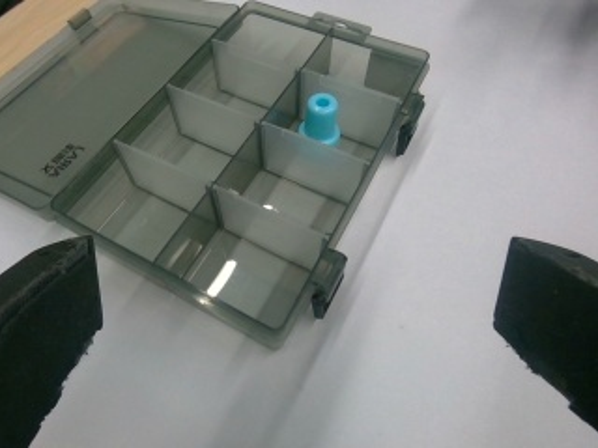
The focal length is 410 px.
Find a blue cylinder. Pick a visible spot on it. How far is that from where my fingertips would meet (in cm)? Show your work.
Where the fingertips would meet: at (296, 251), depth ≈ 11.4 cm
Blue cylinder: at (318, 126), depth ≈ 23.9 cm
Forward = object depth − fingertip depth = 23.9 − 11.4 = 12.5 cm
Right of the fingertips ≈ 2.4 cm
Down from the fingertips ≈ -6.5 cm
Straight-line distance = √(forward² + right² + down²) = √(12.5² + 2.4² + (-6.5)²) = 14.3 cm
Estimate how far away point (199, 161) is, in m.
0.262
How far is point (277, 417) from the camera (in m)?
0.188
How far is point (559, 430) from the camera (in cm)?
18.1
